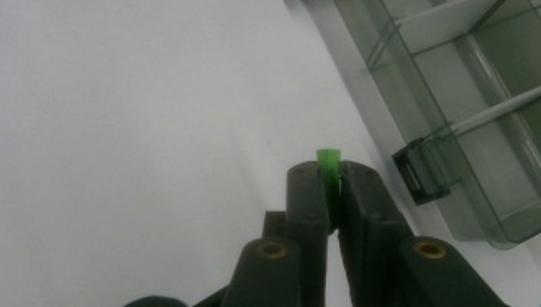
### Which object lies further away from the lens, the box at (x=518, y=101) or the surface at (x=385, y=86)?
surface at (x=385, y=86)

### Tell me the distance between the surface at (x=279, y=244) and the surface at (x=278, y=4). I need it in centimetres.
15.8

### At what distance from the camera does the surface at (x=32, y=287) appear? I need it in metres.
0.158

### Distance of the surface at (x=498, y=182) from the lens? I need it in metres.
0.173

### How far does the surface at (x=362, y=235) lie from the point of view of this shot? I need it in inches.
2.8

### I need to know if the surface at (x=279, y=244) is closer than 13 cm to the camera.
yes

